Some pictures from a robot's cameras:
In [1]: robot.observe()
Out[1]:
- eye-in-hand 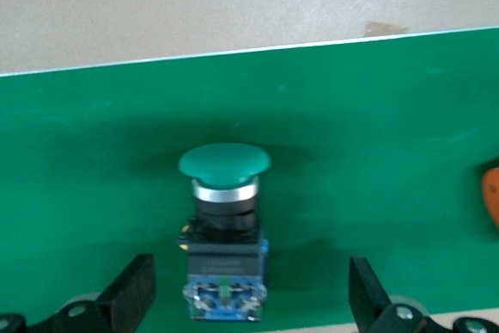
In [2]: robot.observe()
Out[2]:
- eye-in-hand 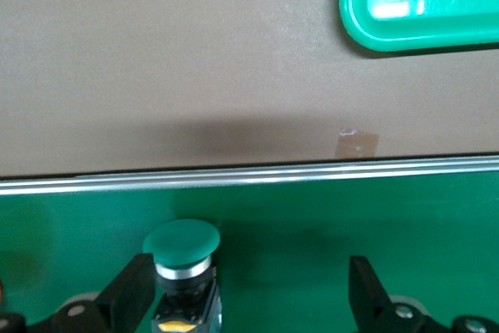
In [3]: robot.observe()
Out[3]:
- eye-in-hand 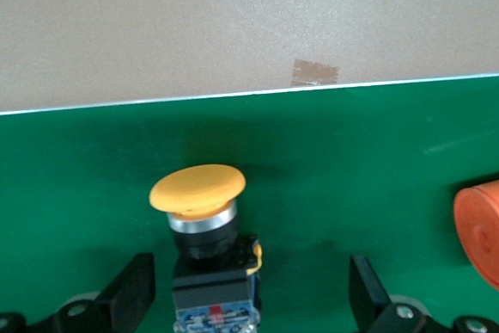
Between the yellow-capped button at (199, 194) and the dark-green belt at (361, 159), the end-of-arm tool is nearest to the yellow-capped button.
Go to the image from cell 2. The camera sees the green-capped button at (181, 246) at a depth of 7.1 inches.
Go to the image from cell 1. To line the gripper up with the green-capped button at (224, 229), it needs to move 0.5 inches left.
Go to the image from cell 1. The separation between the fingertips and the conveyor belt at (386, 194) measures 2.9 inches.
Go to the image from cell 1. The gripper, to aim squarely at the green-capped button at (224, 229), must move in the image up.
